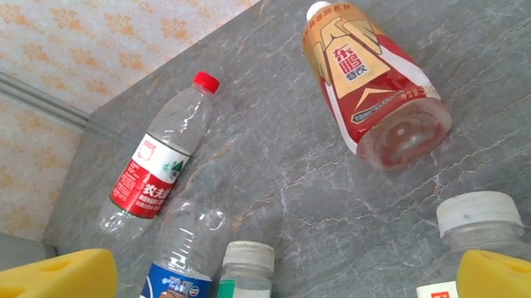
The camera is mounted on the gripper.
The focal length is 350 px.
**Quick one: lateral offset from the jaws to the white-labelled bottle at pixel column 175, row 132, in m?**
Estimate: 0.134 m to the left.

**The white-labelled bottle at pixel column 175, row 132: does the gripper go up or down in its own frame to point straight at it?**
Move the gripper down.

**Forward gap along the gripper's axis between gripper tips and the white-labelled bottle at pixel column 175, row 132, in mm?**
The white-labelled bottle at pixel column 175, row 132 is 308 mm ahead.

